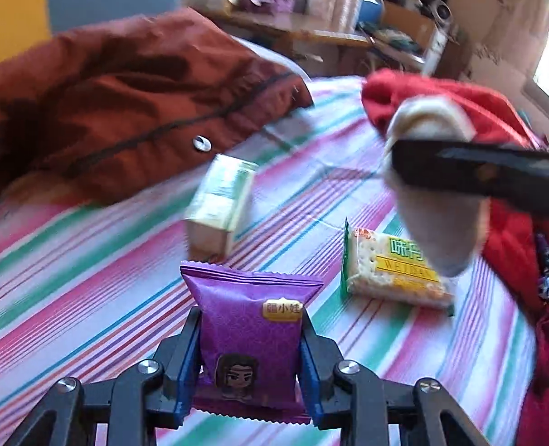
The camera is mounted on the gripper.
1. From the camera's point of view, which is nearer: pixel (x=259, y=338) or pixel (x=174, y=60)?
pixel (x=259, y=338)
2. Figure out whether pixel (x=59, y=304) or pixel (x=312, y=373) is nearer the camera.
pixel (x=312, y=373)
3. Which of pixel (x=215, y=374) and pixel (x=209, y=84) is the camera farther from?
pixel (x=209, y=84)
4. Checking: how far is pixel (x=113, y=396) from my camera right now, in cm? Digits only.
5.4
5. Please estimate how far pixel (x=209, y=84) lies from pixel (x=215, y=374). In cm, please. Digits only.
25.5
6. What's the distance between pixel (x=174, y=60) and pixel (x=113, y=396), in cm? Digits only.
25.6
